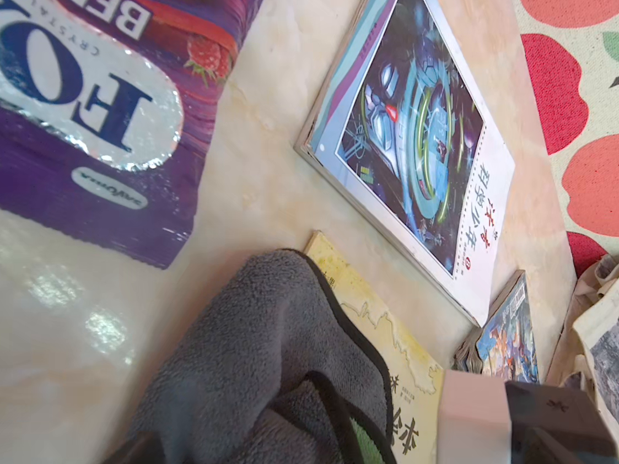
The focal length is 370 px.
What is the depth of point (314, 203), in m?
0.213
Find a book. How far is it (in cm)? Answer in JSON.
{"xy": [401, 139], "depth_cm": 26.8}
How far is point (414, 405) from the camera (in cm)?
28.1
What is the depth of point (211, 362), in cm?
14.5
